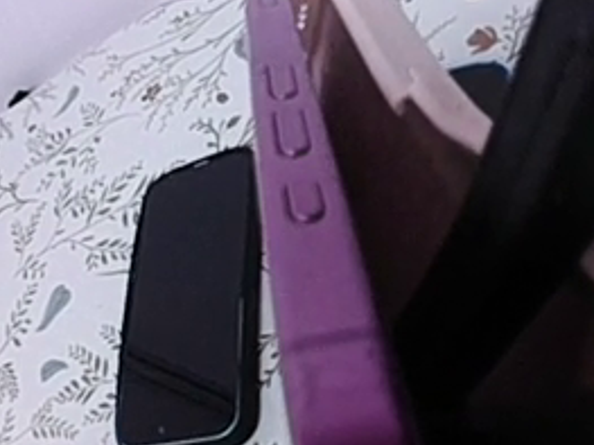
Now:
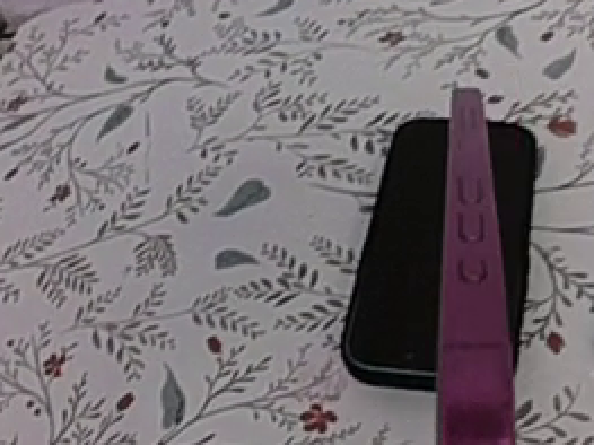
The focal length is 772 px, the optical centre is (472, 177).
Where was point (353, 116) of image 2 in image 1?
[123, 190]
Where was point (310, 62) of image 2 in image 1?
[92, 148]
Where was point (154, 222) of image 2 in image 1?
[0, 353]
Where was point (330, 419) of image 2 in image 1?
out of view
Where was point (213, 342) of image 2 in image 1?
out of view
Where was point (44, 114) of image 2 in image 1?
out of view
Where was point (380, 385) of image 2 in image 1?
out of view
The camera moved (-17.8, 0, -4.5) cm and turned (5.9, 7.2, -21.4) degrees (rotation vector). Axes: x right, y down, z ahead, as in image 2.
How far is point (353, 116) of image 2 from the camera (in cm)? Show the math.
In image 1: (123, 190)
Lens distortion: too large to triangulate
Depth ≈ 42.9 cm
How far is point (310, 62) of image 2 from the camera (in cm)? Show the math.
In image 1: (92, 148)
Lens distortion: too large to triangulate
Depth ≈ 46.1 cm
